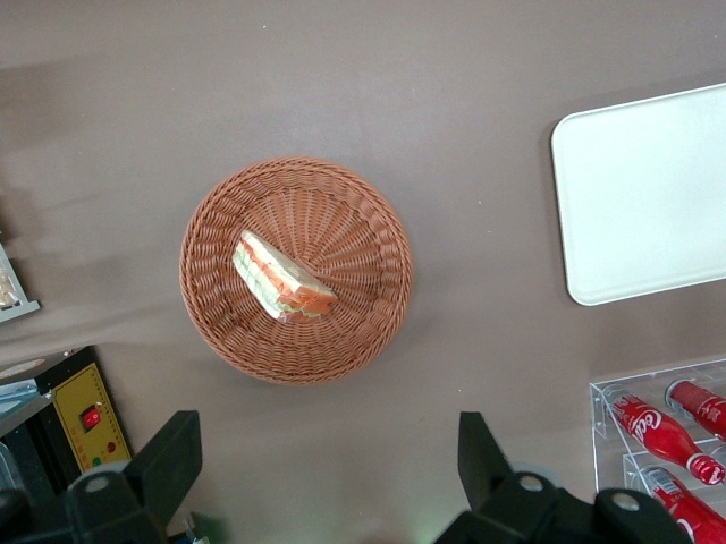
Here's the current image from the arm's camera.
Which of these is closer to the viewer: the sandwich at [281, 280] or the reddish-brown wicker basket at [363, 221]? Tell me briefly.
It looks like the sandwich is nearer.
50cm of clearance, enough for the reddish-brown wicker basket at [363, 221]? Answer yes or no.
yes
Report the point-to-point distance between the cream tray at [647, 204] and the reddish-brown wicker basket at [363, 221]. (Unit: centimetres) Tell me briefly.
Just about 39.5cm.
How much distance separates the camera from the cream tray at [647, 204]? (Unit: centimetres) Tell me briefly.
60.7cm.
